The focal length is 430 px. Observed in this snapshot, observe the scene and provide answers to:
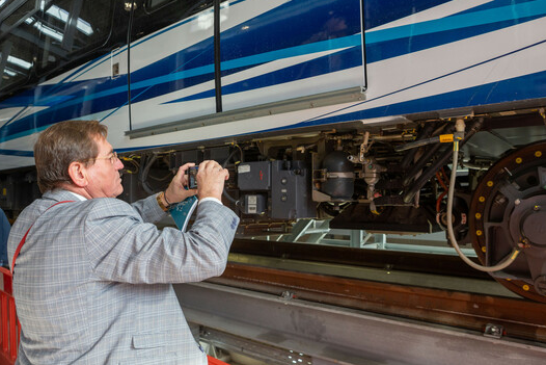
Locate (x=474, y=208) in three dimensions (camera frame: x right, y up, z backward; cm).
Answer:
(104, -13, -220)

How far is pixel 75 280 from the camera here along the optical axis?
4.29ft

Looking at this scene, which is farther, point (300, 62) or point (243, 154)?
point (243, 154)

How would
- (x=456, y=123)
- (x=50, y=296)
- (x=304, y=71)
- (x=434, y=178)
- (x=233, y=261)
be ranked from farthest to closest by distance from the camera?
(x=233, y=261) → (x=434, y=178) → (x=304, y=71) → (x=456, y=123) → (x=50, y=296)

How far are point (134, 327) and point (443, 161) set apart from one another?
1.58 metres

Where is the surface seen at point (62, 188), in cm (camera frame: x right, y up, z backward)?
(-75, -2, -151)

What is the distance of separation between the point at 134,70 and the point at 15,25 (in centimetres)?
288

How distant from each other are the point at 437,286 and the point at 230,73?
1.89 m

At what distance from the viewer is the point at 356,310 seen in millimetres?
2487

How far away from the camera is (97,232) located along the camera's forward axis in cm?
129

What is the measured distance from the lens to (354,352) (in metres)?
2.41

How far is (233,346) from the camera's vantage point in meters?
2.93

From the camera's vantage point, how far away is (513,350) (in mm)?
1941

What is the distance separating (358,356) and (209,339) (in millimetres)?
1207

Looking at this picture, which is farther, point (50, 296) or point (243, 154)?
point (243, 154)

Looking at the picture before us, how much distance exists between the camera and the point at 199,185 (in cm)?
157

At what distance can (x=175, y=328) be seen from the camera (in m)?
1.50

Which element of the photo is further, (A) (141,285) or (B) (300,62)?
(B) (300,62)

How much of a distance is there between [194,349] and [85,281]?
1.54ft

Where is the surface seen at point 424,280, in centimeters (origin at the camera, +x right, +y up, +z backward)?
(104, -67, -293)

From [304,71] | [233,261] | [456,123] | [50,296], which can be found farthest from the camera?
[233,261]

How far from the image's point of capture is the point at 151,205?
2.09 m

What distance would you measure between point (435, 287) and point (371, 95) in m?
1.31
